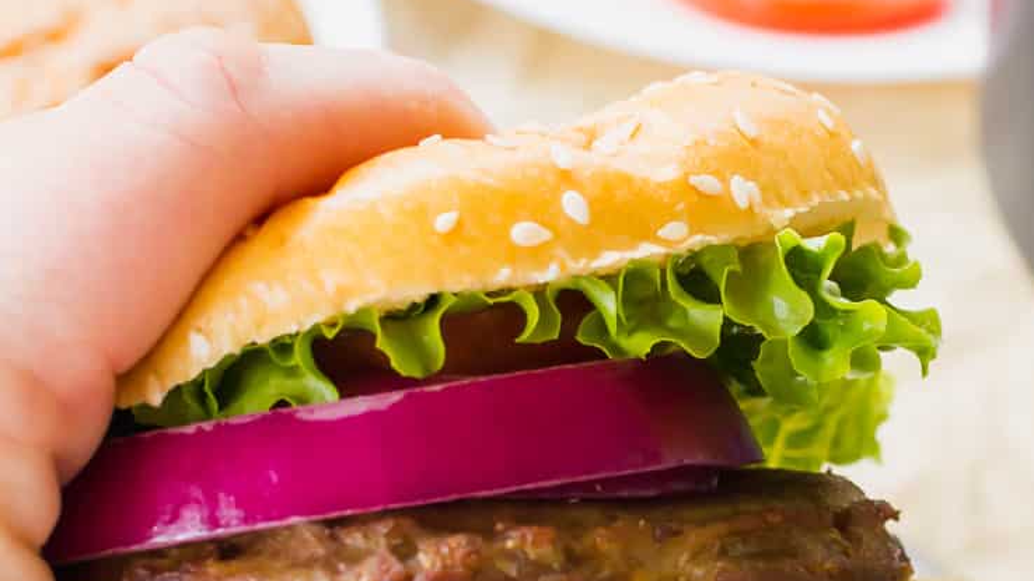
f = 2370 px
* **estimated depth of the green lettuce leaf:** 27.1 cm
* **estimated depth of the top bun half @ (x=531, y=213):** 26.0 cm
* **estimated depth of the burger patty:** 26.5 cm
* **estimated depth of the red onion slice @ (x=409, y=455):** 26.7 cm
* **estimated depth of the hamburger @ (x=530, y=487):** 27.1 cm
